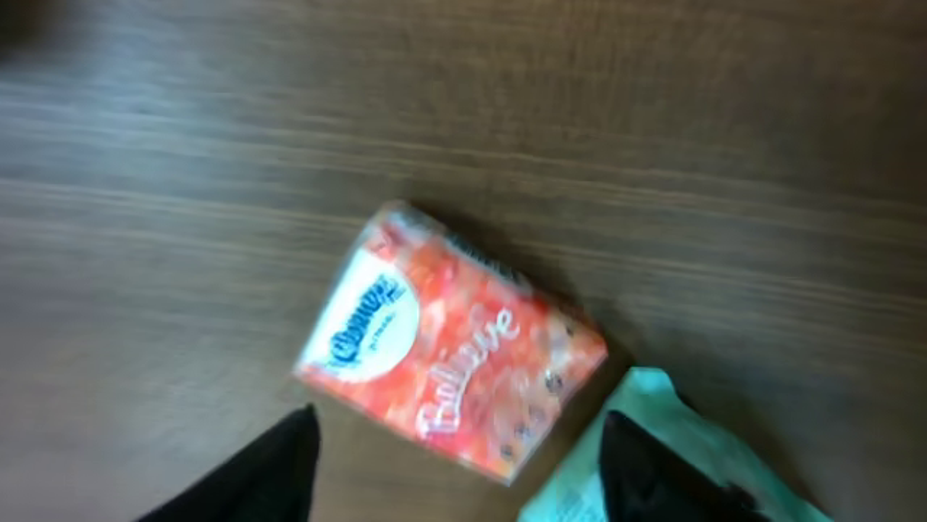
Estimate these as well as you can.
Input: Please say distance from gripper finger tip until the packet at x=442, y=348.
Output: around 3.3 cm
